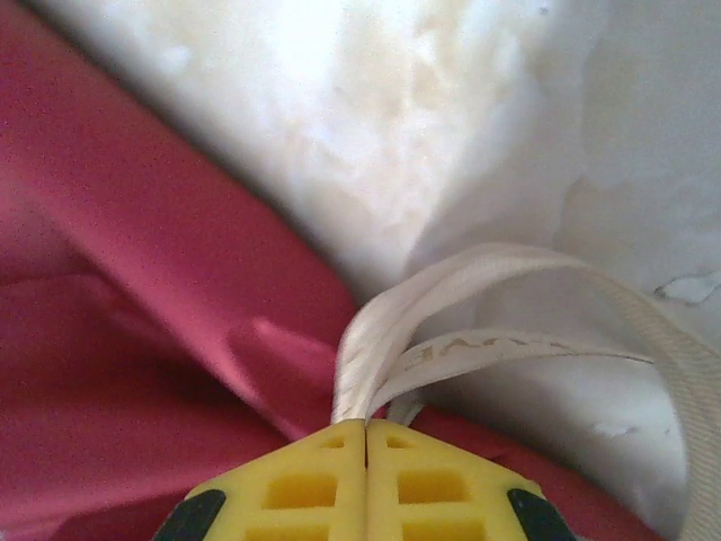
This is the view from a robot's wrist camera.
**Question:** From the camera, how far is the spot at pixel (692, 275)?
**Answer:** Maybe 0.085 meters.

**Question:** What's the spatial distance between the spot at pixel (16, 178) and the spot at pixel (629, 433)?
**Answer:** My estimate is 0.181 meters.

**Question:** Where along the depth axis is the spot at pixel (669, 113), counting from the camera?
**Answer:** 0.073 meters.

**Question:** Compare the depth of the spot at pixel (430, 479) and the spot at pixel (16, 178); which is closer to the camera?
**Answer:** It looks like the spot at pixel (430, 479) is nearer.

**Question:** how far away is the spot at pixel (430, 479) from the ribbon at (452, 292)
**Answer:** Roughly 0.051 meters.

**Question:** Camera distance of the ribbon at (452, 292)?
**Answer:** It's 0.111 meters away.

**Question:** in the picture how much farther away the spot at pixel (629, 433) is than the spot at pixel (484, 123)
**Answer:** Looks like 0.025 meters.

**Question:** Tell me how far into the scene the spot at pixel (576, 355) sits, measured from the camera.
**Answer:** It's about 0.113 meters away.

